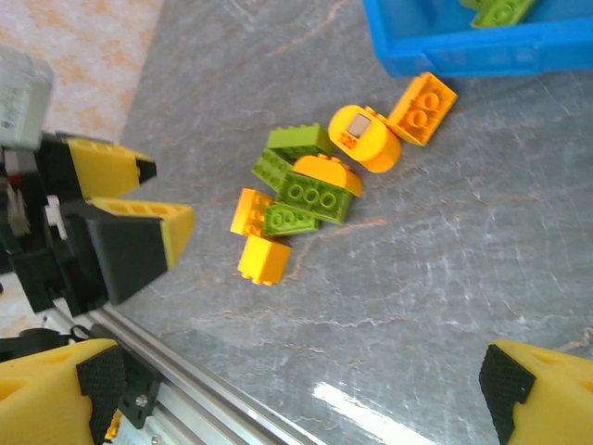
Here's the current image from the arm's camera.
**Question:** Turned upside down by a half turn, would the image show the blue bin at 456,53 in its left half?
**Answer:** Yes

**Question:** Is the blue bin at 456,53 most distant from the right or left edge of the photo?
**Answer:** Left

